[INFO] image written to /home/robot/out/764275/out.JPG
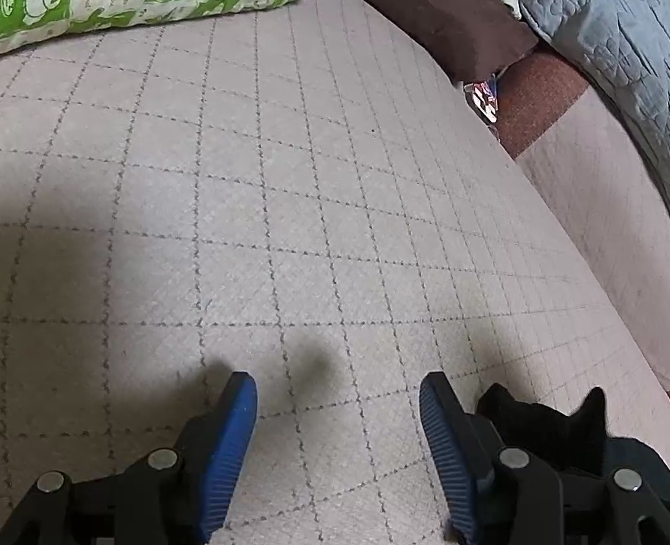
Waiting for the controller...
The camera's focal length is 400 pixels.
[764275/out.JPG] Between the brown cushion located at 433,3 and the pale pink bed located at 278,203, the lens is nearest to the pale pink bed.
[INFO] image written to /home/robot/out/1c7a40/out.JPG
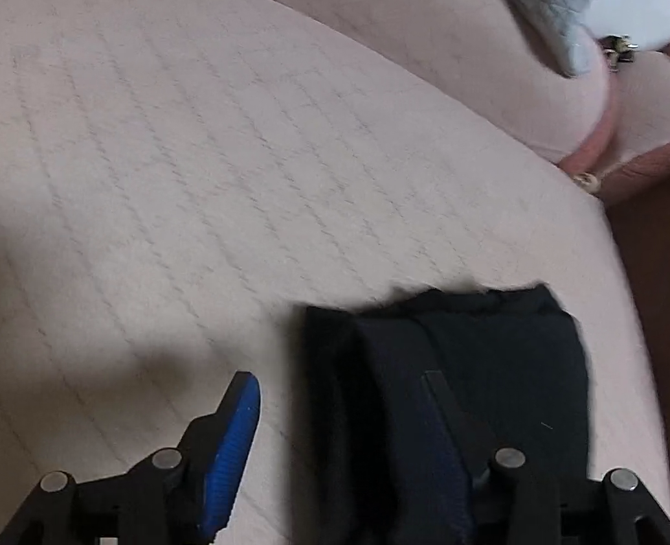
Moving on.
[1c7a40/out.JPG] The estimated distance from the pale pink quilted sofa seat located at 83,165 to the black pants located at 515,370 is 249 mm.
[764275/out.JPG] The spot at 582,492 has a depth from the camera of 63 mm.
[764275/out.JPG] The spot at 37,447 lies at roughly 79 mm from the camera.
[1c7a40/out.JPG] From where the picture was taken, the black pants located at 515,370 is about 194 mm away.
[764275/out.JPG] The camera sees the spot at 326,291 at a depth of 178 mm.
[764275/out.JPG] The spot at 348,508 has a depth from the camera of 131 mm.
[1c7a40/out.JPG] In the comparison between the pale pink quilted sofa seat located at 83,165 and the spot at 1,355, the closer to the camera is the spot at 1,355.
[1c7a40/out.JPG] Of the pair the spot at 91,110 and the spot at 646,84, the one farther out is the spot at 646,84.
